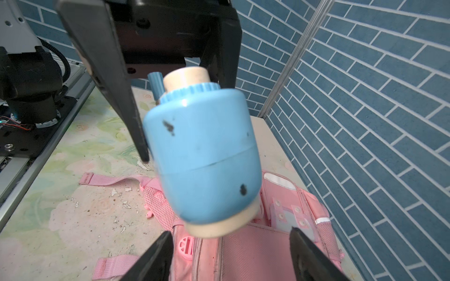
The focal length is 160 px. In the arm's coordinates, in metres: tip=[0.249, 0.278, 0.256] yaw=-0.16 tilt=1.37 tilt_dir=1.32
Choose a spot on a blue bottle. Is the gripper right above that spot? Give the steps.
Blue bottle: at (202, 156)
Where the gripper would land: (227, 237)
Gap right in the picture ≈ -0.031 m
Gap up in the picture ≈ 0.007 m
Picture right, in the arm's axes = (cos(yaw), sin(yaw)) = (cos(-0.16), sin(-0.16)) = (0.987, -0.159)
Picture up, in the arm's axes = (-sin(yaw), cos(yaw)) = (0.159, 0.987)
Move = gap right · picture right + gap up · picture up = -0.031 · (0.987, -0.159) + 0.007 · (0.159, 0.987) = (-0.029, 0.012) m
New position = tip + move = (0.249, 0.278) + (-0.029, 0.012) = (0.220, 0.290) m
Length of the move = √((-0.029)² + 0.012²) = 0.031 m
Lined up (within 0.02 m)? 0.031 ≥ 0.02, so no
